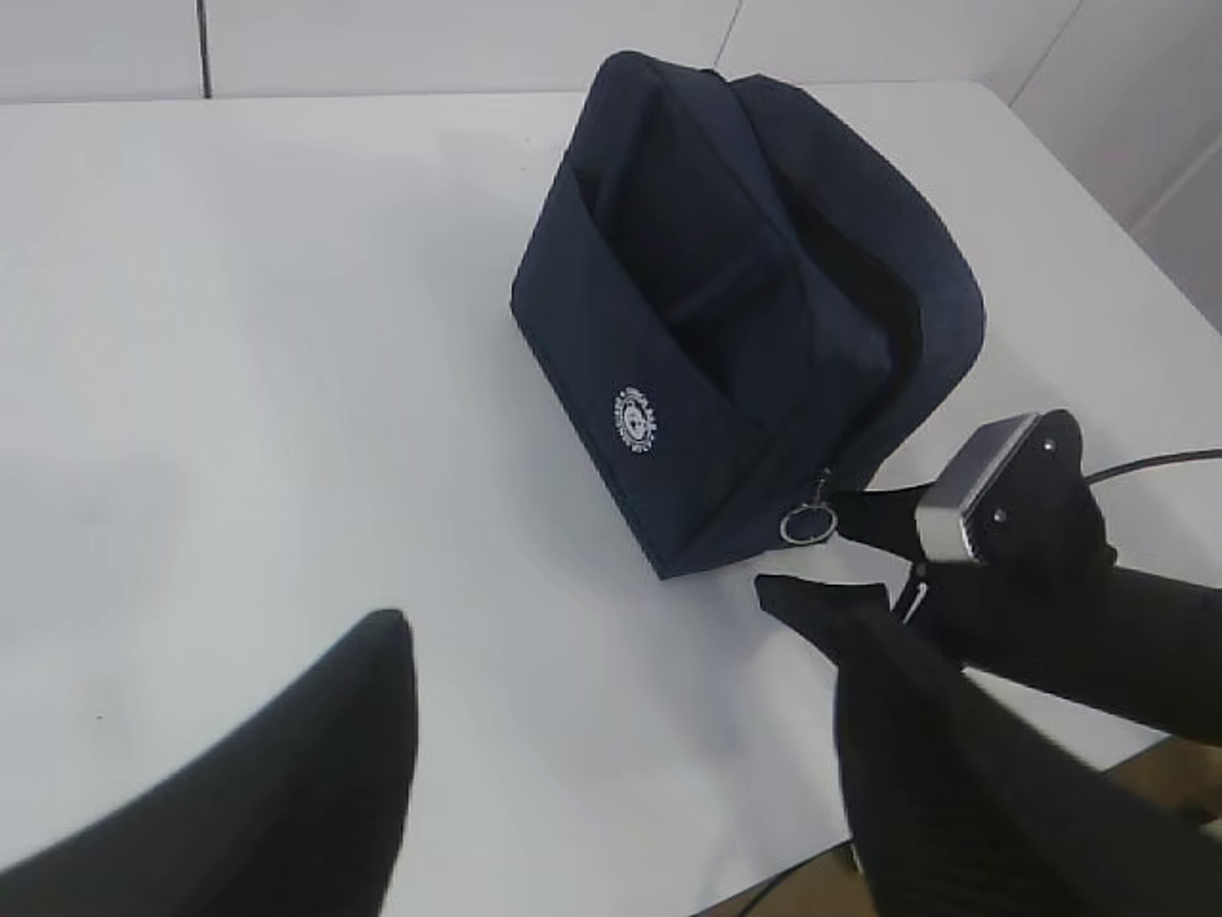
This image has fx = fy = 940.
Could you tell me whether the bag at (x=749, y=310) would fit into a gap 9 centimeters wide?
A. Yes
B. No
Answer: B
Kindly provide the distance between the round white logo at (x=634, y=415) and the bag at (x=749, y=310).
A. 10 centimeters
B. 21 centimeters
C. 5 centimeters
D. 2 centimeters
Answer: A
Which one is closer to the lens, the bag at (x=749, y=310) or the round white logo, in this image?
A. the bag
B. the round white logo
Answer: A
